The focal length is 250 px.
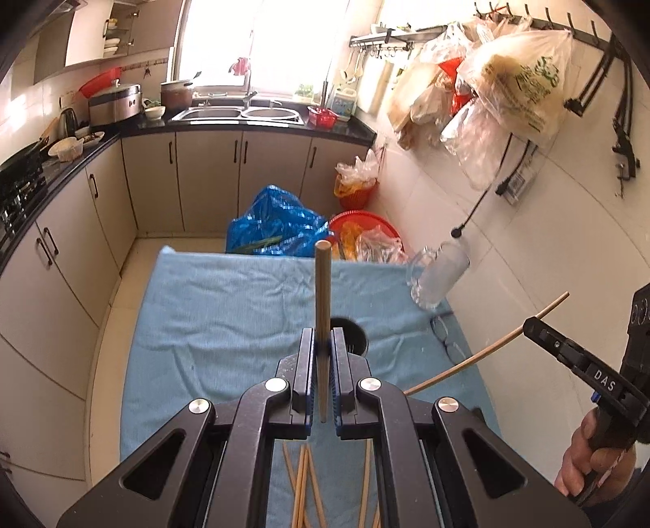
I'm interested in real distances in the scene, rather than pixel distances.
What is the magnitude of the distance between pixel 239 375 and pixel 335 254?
22.98 inches

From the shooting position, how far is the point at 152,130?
92.6 cm

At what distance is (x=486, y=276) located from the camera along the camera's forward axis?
0.602 meters

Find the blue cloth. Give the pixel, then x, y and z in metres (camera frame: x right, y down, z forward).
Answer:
(228, 309), at (-0.178, 0.071, 0.439)

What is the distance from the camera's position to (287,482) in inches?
10.17

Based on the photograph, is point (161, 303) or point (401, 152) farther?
point (401, 152)

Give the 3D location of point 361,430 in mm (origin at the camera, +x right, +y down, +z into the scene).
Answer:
(12, 51, 67)

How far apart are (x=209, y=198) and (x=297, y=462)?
140.7cm

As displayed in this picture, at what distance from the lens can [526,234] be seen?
47.0 cm

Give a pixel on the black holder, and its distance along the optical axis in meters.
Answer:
(352,333), 0.368 meters

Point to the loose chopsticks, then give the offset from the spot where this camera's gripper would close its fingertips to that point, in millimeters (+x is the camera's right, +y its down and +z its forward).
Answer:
(303, 483), offset (-28, 266, 126)

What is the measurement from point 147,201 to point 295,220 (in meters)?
1.102

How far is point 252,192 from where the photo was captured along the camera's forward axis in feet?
4.472

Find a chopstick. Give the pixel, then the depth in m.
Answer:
[323, 309], 0.109 m

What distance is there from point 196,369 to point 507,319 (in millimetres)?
716

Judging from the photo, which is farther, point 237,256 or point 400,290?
point 400,290

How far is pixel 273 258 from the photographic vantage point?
55.7cm

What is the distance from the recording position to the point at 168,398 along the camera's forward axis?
29.5 centimetres

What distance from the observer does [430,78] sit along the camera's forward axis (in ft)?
2.079

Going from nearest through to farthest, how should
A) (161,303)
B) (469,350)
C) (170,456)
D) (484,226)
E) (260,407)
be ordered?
(170,456), (260,407), (161,303), (469,350), (484,226)

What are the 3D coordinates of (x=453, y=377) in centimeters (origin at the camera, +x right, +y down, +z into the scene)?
(27.6, 22.5, 44.4)
